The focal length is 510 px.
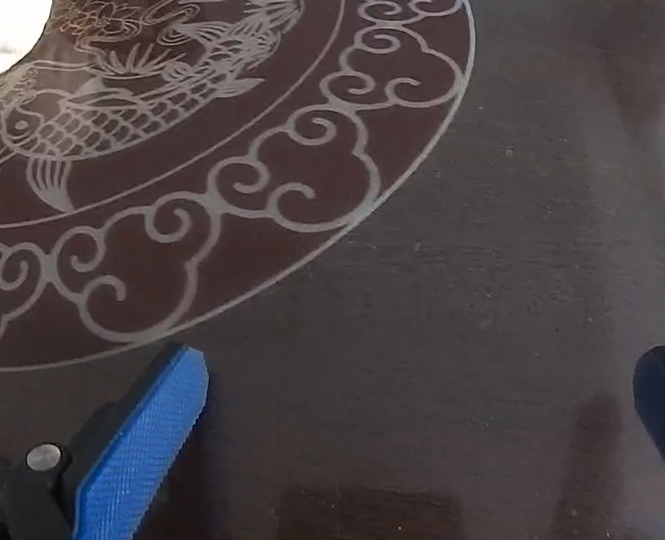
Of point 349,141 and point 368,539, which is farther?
point 349,141

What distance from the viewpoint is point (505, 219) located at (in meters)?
0.143

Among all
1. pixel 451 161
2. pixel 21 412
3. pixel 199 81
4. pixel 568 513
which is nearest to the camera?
pixel 568 513

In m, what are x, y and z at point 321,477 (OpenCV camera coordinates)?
(-0.004, 0.048, 0.111)

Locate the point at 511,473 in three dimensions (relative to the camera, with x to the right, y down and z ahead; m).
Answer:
(0.039, 0.049, 0.107)

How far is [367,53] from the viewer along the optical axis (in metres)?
0.185

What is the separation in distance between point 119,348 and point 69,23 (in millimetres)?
182

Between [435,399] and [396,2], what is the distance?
172 mm

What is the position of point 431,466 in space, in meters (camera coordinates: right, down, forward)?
(0.021, 0.046, 0.110)

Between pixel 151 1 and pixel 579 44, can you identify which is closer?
pixel 579 44

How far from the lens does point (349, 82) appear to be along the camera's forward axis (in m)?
0.176

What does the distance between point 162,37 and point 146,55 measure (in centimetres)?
1.3

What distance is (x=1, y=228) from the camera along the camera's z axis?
0.501 ft

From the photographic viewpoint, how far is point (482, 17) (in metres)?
0.196

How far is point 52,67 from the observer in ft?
0.641

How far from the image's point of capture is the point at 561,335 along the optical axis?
123 mm

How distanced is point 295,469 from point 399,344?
41 mm

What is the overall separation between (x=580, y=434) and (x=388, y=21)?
0.174 meters

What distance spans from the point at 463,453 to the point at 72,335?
0.356 feet

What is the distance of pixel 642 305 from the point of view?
12.5 centimetres

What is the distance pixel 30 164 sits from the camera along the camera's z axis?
0.166 metres

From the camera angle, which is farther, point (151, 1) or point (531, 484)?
point (151, 1)

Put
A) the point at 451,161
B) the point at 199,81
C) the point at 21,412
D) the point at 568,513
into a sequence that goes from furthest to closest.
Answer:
the point at 199,81, the point at 451,161, the point at 21,412, the point at 568,513
